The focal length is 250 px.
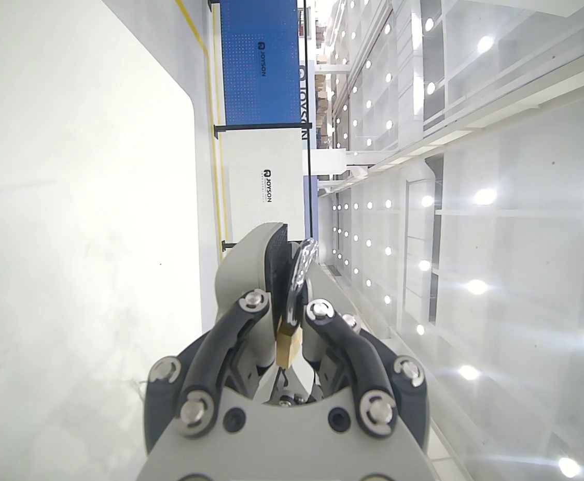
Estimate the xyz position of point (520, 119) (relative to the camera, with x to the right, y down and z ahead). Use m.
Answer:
(4.466, -2.376, 4.565)

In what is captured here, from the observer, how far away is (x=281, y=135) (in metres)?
3.06

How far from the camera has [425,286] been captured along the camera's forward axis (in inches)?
285.86

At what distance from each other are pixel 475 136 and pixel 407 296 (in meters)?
4.92

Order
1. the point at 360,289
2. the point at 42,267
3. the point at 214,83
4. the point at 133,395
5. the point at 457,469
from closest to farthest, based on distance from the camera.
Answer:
the point at 42,267 < the point at 133,395 < the point at 214,83 < the point at 457,469 < the point at 360,289

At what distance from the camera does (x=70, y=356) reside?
23.4 centimetres

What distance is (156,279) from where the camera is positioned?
1.341ft

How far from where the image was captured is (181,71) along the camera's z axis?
2.08 metres

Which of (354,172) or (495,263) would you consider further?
(354,172)

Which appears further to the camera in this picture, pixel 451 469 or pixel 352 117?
pixel 352 117

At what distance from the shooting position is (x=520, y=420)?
4.48 meters

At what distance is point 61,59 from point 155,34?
1990mm

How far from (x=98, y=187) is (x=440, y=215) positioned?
7737 millimetres

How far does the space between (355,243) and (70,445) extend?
36.588 ft

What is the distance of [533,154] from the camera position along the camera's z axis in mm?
4377

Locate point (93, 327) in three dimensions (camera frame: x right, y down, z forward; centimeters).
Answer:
(-22.6, 9.8, 26.8)

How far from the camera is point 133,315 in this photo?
34.6 centimetres

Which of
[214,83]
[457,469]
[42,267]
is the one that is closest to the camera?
[42,267]

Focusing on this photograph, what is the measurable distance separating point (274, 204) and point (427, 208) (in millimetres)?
5696

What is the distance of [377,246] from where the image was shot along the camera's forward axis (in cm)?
947.8

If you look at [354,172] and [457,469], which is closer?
[457,469]

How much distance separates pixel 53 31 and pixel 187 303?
1.539ft

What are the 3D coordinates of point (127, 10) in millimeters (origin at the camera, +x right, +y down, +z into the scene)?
(-921, -1291, 1305)
